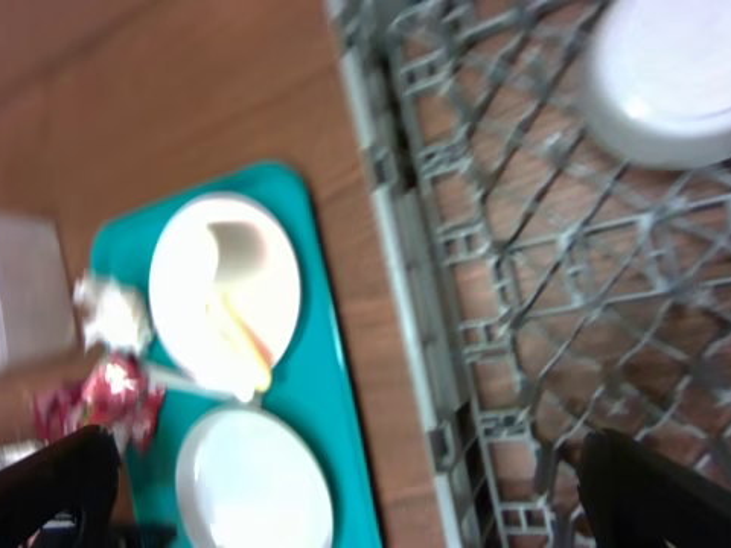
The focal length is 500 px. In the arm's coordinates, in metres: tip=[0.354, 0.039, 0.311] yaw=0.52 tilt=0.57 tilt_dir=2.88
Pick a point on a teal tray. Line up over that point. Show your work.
Teal tray: pixel (309, 398)
Going straight down, the gripper lands at: (518, 305)
Offset right in the picture ~ -0.187 m
Offset up in the picture ~ -0.098 m
Picture right, in the arm's axes = (cos(yaw), sin(yaw)) = (cos(0.52), sin(0.52)) = (0.868, 0.497)
Picture up, in the arm's axes = (-sin(yaw), cos(yaw)) = (-0.497, 0.868)
Move = offset right * picture right + offset up * picture up = -0.187 * (0.868, 0.497) + (-0.098) * (-0.497, 0.868) = (-0.114, -0.178) m
New position = tip + move = (0.354, 0.039) + (-0.114, -0.178) = (0.240, -0.139) m
Length of the move = sqrt((-0.114)**2 + (-0.178)**2) = 0.211 m
Lined up to begin with (within 0.02 m)? 0.211 >= 0.02, so no
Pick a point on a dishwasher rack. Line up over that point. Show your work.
Dishwasher rack: pixel (617, 288)
Going straight down, the gripper lands at: (518, 305)
Offset right in the picture ~ 0.066 m
Offset up in the picture ~ 0.015 m
Picture right, in the arm's axes = (cos(yaw), sin(yaw)) = (cos(0.52), sin(0.52)) = (0.868, 0.497)
Picture up, in the arm's axes = (-sin(yaw), cos(yaw)) = (-0.497, 0.868)
Move = offset right * picture right + offset up * picture up = 0.066 * (0.868, 0.497) + 0.015 * (-0.497, 0.868) = (0.050, 0.046) m
New position = tip + move = (0.354, 0.039) + (0.050, 0.046) = (0.404, 0.085) m
Length of the move = sqrt(0.050**2 + 0.046**2) = 0.068 m
Lined up to begin with (within 0.02 m)? 0.068 >= 0.02, so no
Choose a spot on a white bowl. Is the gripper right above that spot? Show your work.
White bowl: pixel (698, 63)
Going straight down, the gripper lands at: (518, 305)
Offset right in the picture ~ 0.095 m
Offset up in the picture ~ 0.137 m
Picture right, in the arm's axes = (cos(yaw), sin(yaw)) = (cos(0.52), sin(0.52)) = (0.868, 0.497)
Picture up, in the arm's axes = (-sin(yaw), cos(yaw)) = (-0.497, 0.868)
Move = offset right * picture right + offset up * picture up = 0.095 * (0.868, 0.497) + 0.137 * (-0.497, 0.868) = (0.014, 0.166) m
New position = tip + move = (0.354, 0.039) + (0.014, 0.166) = (0.368, 0.205) m
Length of the move = sqrt(0.014**2 + 0.166**2) = 0.167 m
Lined up (within 0.02 m)? 0.167 >= 0.02, so no
